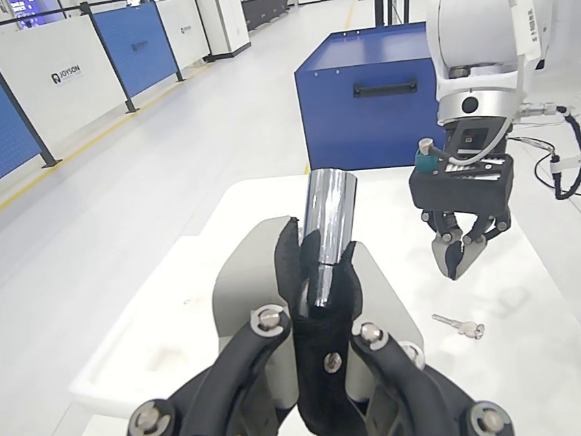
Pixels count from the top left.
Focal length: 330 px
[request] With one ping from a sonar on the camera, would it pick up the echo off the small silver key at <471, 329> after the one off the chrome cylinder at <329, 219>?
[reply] Yes
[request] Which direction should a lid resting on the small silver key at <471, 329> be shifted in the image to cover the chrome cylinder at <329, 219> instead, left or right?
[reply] Left
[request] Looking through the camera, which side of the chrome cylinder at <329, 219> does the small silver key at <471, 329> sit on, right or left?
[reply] Right
